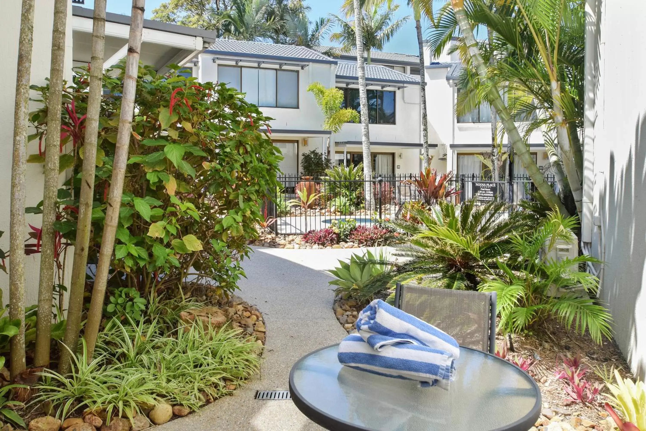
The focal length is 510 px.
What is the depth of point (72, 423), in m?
2.906
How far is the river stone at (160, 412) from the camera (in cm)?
312.5
